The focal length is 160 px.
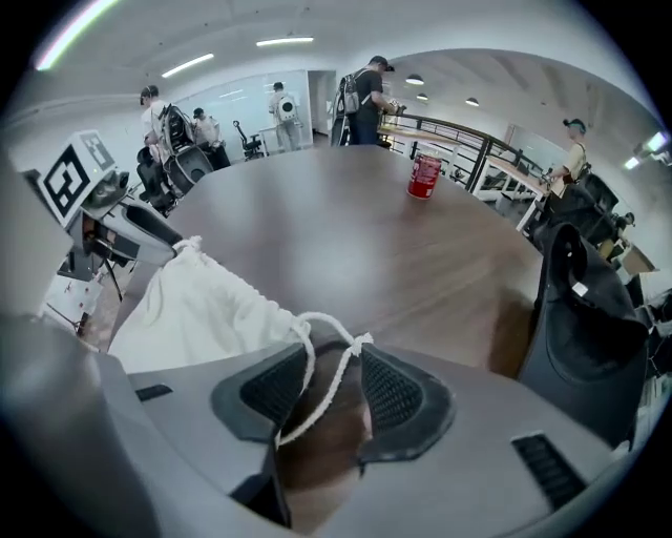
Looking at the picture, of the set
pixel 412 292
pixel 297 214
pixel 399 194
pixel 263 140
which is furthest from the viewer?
pixel 263 140

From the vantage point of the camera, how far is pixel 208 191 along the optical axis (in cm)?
36.4

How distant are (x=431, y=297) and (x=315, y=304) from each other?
11.9 cm

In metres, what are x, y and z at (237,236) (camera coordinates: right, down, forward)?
(-0.149, -0.046, 0.221)

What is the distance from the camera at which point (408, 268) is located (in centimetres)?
17.4

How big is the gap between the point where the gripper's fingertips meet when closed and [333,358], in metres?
0.03

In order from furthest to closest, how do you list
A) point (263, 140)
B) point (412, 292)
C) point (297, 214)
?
point (263, 140), point (297, 214), point (412, 292)

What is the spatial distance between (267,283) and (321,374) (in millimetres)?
108

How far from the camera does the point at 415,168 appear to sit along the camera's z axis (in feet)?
0.82

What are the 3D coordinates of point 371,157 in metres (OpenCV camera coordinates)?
(0.129, -0.383, 0.483)

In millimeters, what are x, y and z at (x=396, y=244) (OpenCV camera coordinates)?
(82, -29, 200)

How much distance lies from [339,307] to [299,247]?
3.78 inches

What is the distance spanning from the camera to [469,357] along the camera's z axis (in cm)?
10.7

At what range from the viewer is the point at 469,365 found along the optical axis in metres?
0.10

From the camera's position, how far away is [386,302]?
0.15m

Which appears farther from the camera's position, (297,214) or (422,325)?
(297,214)

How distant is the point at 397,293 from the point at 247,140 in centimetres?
535.8

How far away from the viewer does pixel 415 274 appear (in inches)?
6.61

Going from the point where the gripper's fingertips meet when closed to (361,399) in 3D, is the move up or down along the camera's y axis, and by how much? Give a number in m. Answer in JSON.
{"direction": "down", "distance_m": 0.047}

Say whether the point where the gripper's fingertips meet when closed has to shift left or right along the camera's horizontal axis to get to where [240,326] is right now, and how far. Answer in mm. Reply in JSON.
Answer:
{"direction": "left", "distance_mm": 77}

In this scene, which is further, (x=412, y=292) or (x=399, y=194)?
(x=399, y=194)

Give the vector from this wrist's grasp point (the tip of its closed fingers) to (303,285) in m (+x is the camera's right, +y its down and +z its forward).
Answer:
(-0.025, -0.033, 0.057)

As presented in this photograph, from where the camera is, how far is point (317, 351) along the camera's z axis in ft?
0.40

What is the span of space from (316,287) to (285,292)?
33 mm

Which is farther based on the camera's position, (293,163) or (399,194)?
(293,163)

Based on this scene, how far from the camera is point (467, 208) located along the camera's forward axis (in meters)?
0.27

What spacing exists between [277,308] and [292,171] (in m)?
0.40
